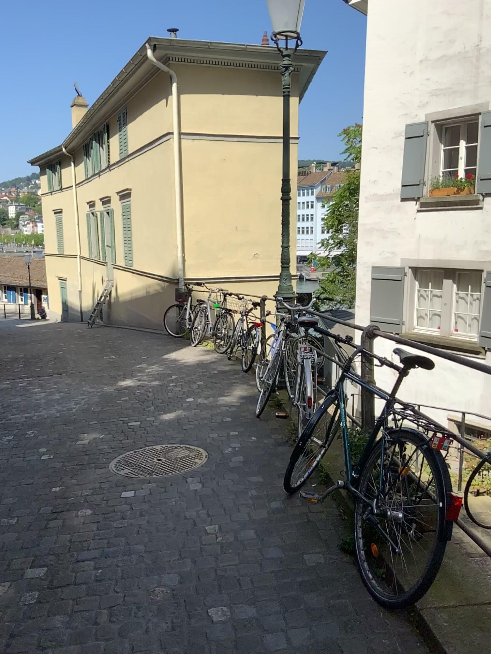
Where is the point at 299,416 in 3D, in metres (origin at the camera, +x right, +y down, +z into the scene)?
(0.42, 0.73, 4.37)

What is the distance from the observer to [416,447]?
227cm

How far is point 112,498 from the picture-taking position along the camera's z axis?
335cm

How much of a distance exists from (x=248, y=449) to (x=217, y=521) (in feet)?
3.93

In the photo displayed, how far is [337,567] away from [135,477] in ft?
5.43

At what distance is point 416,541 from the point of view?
8.32 ft

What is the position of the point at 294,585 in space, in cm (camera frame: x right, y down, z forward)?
(21, 113, 236)

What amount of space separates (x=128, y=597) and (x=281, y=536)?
0.82m

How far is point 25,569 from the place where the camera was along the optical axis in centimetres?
260

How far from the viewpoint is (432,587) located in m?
2.22

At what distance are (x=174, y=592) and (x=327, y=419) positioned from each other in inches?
57.9

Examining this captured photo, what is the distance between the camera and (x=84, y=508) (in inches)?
127

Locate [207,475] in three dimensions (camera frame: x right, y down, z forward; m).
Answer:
(-0.26, 1.00, 3.65)

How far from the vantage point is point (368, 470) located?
2.57m

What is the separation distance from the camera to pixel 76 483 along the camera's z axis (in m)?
3.63

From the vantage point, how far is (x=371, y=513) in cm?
248
